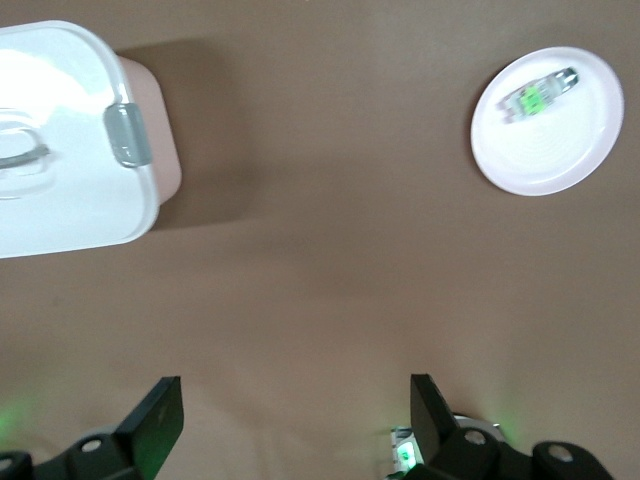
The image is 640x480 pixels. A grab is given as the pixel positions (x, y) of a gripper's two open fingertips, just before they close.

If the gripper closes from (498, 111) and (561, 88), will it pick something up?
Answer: No

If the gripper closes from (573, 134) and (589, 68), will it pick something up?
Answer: No

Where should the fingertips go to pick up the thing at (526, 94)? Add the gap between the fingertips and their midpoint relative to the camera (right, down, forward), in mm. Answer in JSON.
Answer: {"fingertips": [[523, 74], [547, 110]], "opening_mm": 57, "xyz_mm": [275, -192, 494]}

